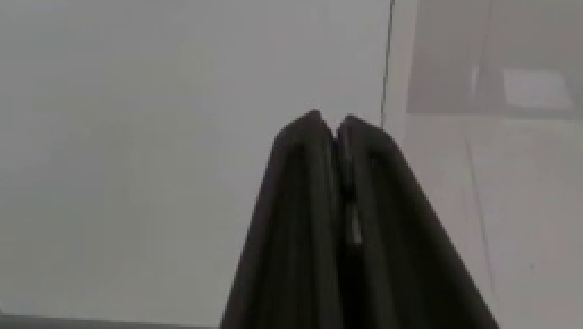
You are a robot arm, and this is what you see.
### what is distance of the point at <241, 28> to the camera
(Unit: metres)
Approx. 0.541m.

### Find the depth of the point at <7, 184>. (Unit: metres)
Approx. 0.666m.

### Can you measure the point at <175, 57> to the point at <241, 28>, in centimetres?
Approx. 5.9cm.

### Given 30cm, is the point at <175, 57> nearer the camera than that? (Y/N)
N.

